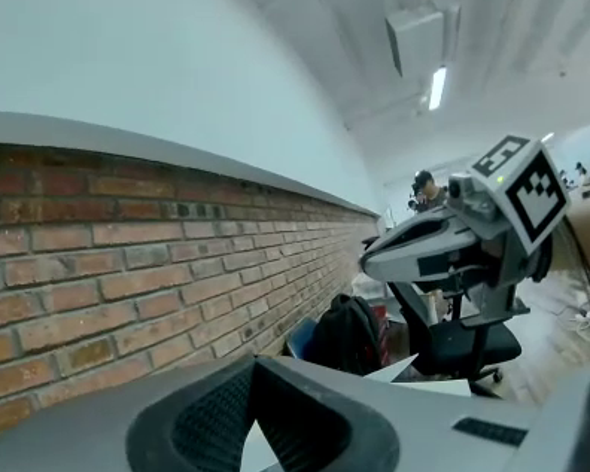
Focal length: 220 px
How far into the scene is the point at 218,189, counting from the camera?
71.8 cm
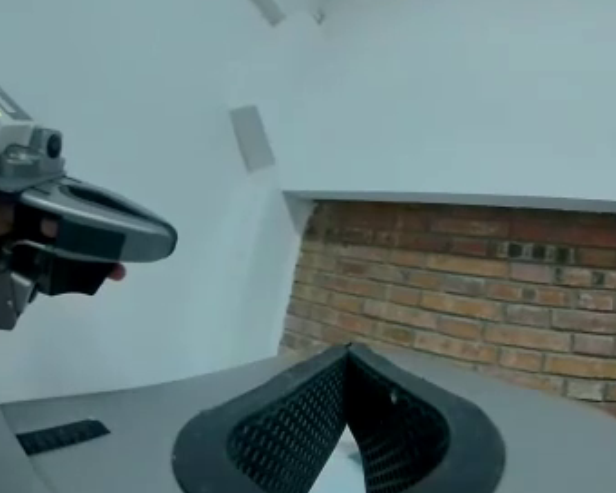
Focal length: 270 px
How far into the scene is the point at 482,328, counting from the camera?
64.3 cm
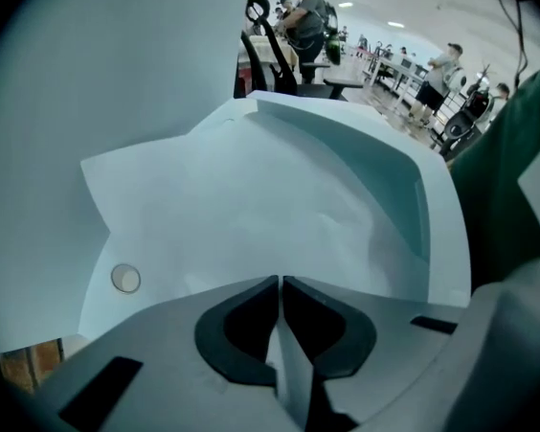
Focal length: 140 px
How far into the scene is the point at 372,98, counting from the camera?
179.3 cm
